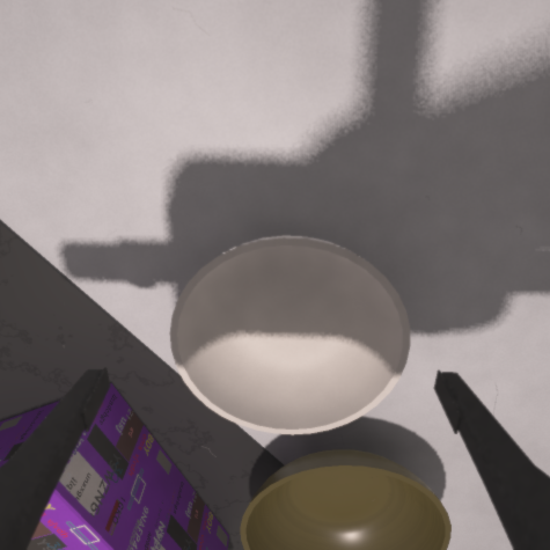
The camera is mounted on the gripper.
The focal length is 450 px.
Q1. Horizontal and vertical move so the jaws point at the box at (93,491)? Answer in m. Use signs: + is right and down.
A1. -0.076, 0.069

Q2. Give the lateral move that would center the gripper on the bowl at (345,506). Answer in m. Count right as positive.
A2. 0.041

Q3. Please tell me how far I should go up or down in the gripper frame to center on the bowl at (345,506). Answer in m. Use signs: + is down.
A3. 0.136

Q4. Need the vertical delta between the gripper's pointing axis and the point at (30,36) in gripper coordinates. Answer in m. Count down as positive.
A4. -0.102

Q5. The box at (93,491) — how far ahead of the fingertips along the approach axis? Answer in m.
A5. 0.009

Q6. What lateral offset do the fingertips have to make up to be aligned with the bowl at (290,335)? Answer in m. Count right as positive.
A6. 0.008

Q7. Is the point at (30,36) sitting left or right of the fingertips?
A7. left

